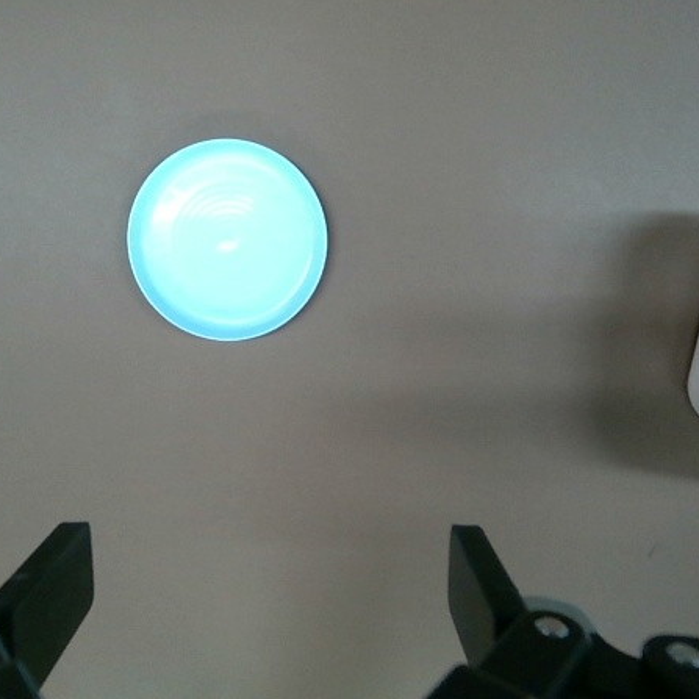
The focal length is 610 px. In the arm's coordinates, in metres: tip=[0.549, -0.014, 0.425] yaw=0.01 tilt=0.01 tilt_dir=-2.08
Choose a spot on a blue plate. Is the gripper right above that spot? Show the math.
Blue plate: at (229, 229)
Spot straight below the gripper: (300, 351)
Gap right in the image ≈ -0.065 m
Gap up in the image ≈ 0.119 m
Image right, in the arm's axes = (cos(yaw), sin(yaw)) = (cos(0.01), sin(0.01)) = (1.000, 0.010)
Image up, in the arm's axes = (-sin(yaw), cos(yaw)) = (-0.010, 1.000)
Move = gap right × image right + gap up × image up = -0.065 × (1.000, 0.010) + 0.119 × (-0.010, 1.000) = (-0.066, 0.118) m
New position = tip + move = (0.549, -0.014) + (-0.066, 0.118) = (0.483, 0.104) m
Distance to move = √((-0.066)² + 0.118²) = 0.135 m
Lined up (within 0.02 m)? 0.135 ≥ 0.02, so no
